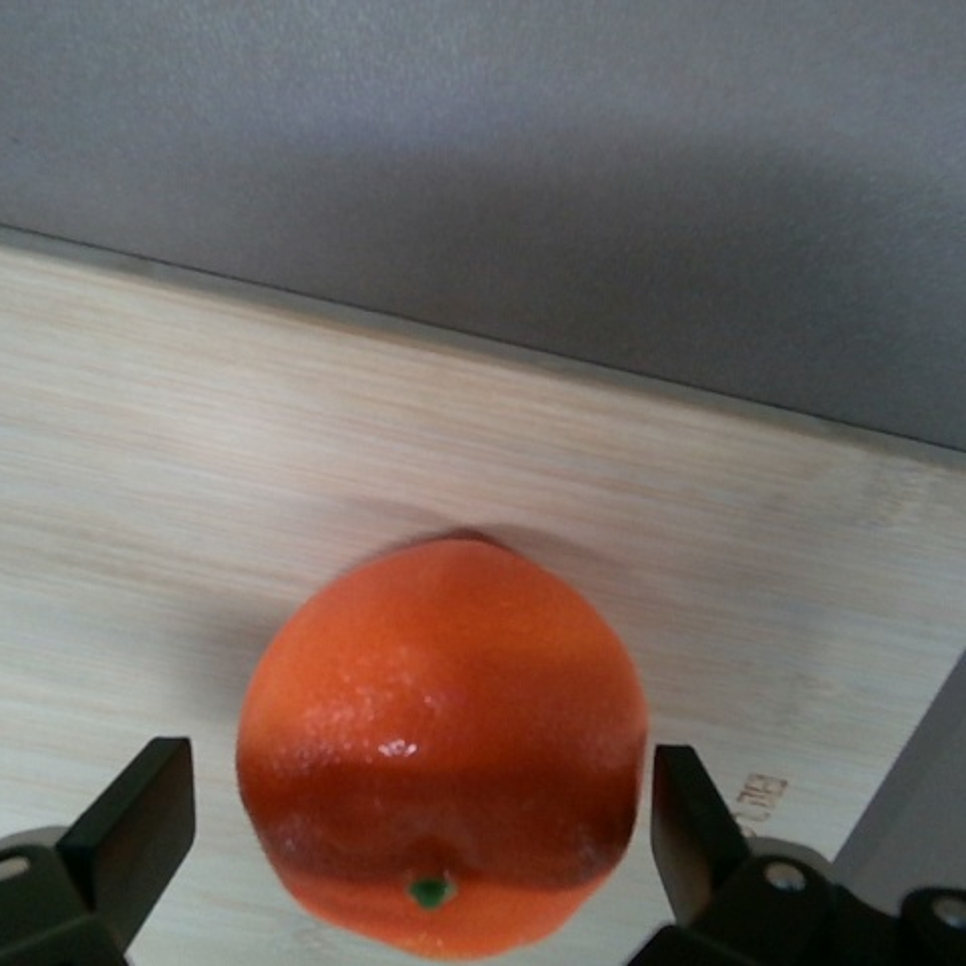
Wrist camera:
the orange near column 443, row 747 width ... 7.2 centimeters.
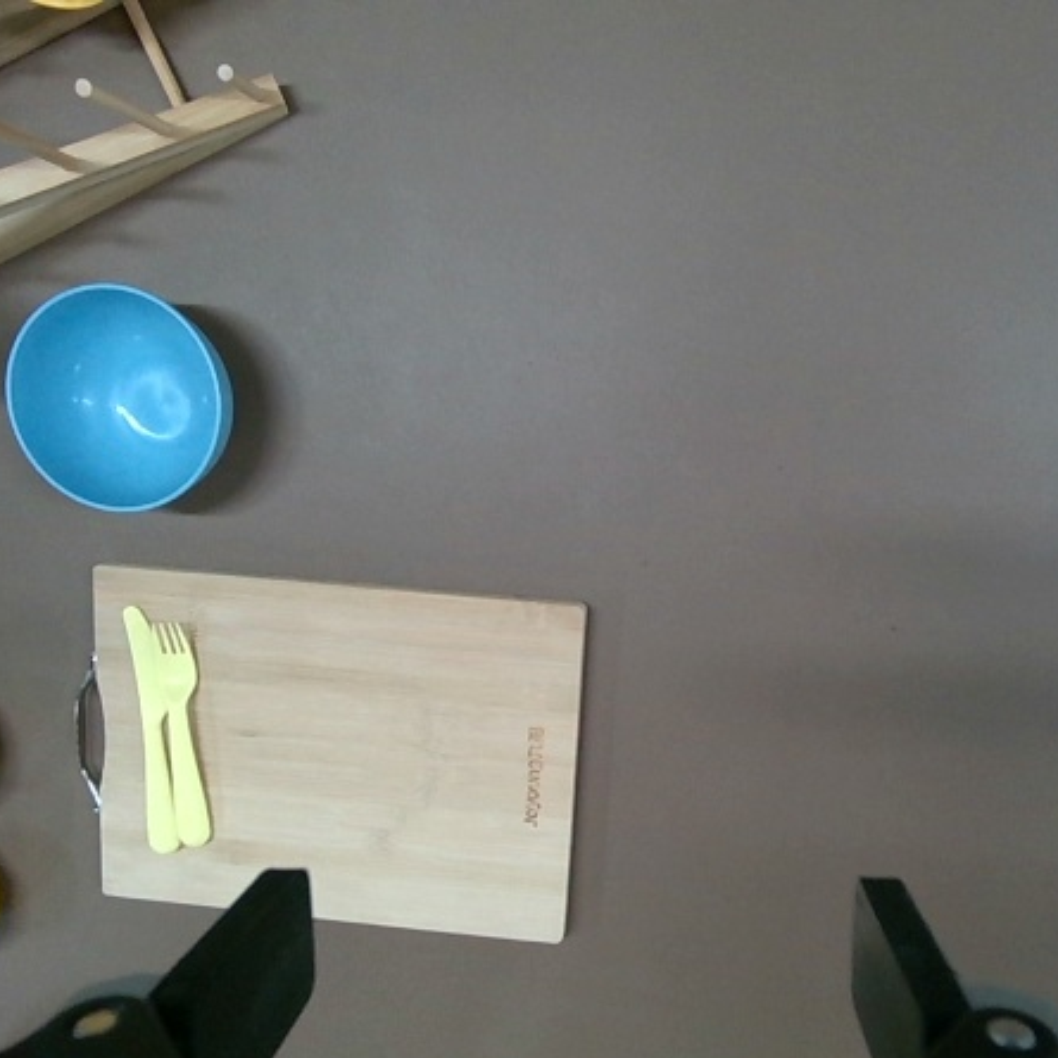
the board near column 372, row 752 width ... 32.4 centimeters.
